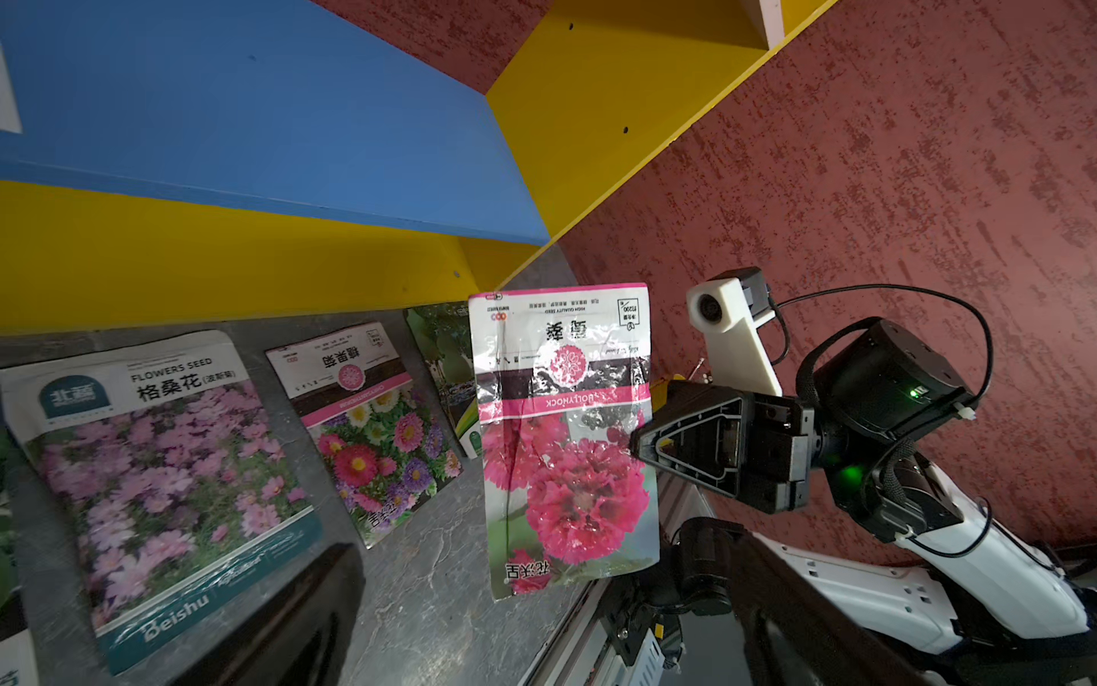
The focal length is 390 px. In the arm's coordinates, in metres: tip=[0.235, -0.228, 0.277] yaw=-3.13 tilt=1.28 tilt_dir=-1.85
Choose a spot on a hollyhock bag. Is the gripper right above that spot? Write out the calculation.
Hollyhock bag: pixel (561, 344)
Where the gripper would land: (250, 633)
Offset right in the image ≈ 0.055 m
Offset up in the image ≈ 0.119 m
Image right, in the arm's axes = (cos(yaw), sin(yaw)) = (cos(-3.13), sin(-3.13)) = (-1.000, -0.012)
Image up, in the arm's axes = (-sin(yaw), cos(yaw)) = (0.012, -1.000)
Move = offset right × image right + offset up × image up = 0.055 × (-1.000, -0.012) + 0.119 × (0.012, -1.000) = (-0.054, -0.120) m
Target = tip + move = (0.235, -0.228) + (-0.054, -0.120) = (0.181, -0.348) m
Length of the move = √((-0.054)² + (-0.120)²) = 0.132 m
Lined up (within 0.02 m)? 0.132 ≥ 0.02, so no
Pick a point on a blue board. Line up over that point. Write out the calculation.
Blue board: pixel (230, 103)
Where the gripper would land: (250, 633)
Offset right in the image ≈ -0.142 m
Offset up in the image ≈ 0.222 m
Image right, in the arm's axes = (cos(yaw), sin(yaw)) = (cos(-3.13), sin(-3.13)) = (-1.000, -0.012)
Image up, in the arm's axes = (-sin(yaw), cos(yaw)) = (0.012, -1.000)
Move = offset right × image right + offset up × image up = -0.142 × (-1.000, -0.012) + 0.222 × (0.012, -1.000) = (0.145, -0.220) m
Target = tip + move = (0.235, -0.228) + (0.145, -0.220) = (0.380, -0.448) m
Length of the move = √(0.145² + (-0.220)²) = 0.263 m
Already lined up (within 0.02 m)? 0.263 ≥ 0.02, so no
